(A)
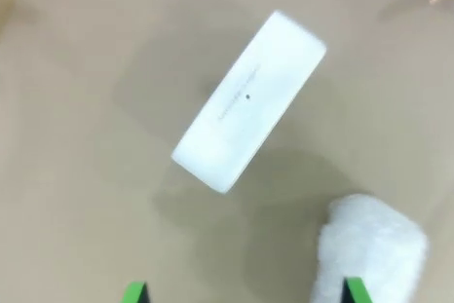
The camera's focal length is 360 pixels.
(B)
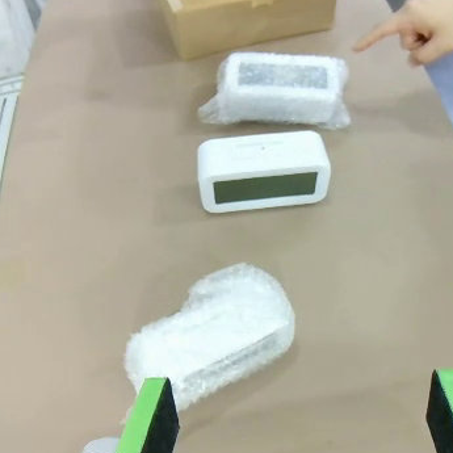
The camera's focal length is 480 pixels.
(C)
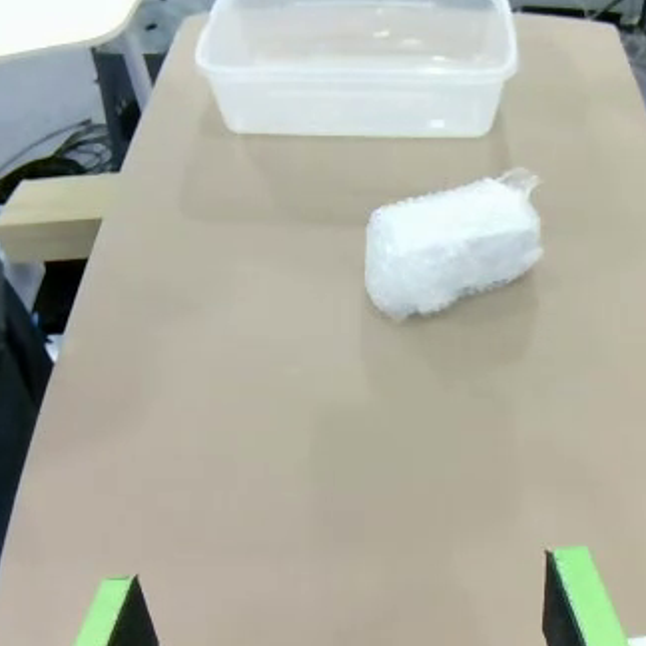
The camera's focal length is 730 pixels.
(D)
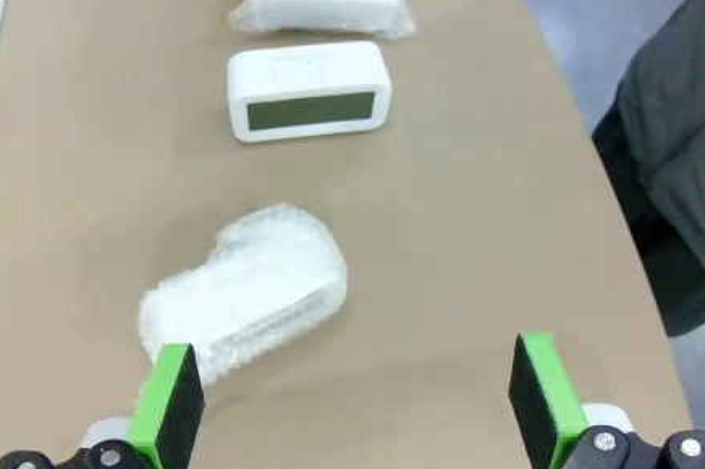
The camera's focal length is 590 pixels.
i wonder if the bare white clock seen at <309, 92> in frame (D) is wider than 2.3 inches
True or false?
True.
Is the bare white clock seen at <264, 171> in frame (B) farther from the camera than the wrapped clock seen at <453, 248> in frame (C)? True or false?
False.
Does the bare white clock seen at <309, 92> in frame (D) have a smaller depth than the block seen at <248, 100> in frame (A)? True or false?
False.
